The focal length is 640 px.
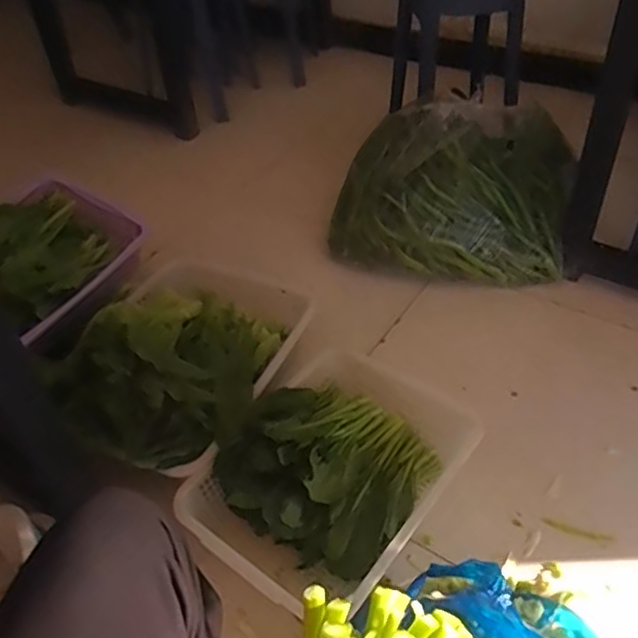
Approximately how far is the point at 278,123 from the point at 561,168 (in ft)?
2.70

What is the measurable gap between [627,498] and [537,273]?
1.506ft

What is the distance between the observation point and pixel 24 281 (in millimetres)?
1065

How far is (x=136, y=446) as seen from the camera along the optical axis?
910 millimetres

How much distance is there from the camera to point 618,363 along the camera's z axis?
112.2cm

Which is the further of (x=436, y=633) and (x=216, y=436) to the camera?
(x=216, y=436)

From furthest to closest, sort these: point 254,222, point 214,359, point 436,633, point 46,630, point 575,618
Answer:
point 254,222
point 214,359
point 575,618
point 46,630
point 436,633

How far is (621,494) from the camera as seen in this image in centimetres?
95.4

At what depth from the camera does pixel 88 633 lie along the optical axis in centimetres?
42.5

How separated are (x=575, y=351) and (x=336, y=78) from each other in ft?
3.88

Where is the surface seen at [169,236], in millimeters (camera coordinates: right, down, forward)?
(-339, -187, 1444)

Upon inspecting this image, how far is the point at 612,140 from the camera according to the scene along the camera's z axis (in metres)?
1.10

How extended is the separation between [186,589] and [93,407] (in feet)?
1.66

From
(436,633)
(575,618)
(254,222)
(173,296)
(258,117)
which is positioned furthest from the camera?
(258,117)

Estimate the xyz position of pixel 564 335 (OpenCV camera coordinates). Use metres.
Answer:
(0.452, 0.030, 1.172)

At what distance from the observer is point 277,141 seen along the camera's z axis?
1736 millimetres

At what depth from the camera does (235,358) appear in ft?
3.38

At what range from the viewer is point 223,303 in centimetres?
116.4

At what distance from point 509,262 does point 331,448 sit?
1.824ft

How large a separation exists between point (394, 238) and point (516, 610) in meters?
0.68

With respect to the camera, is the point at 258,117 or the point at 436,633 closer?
the point at 436,633

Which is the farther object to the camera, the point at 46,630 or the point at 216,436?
the point at 216,436

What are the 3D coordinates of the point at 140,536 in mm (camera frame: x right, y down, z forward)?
(-130, 158, 463)
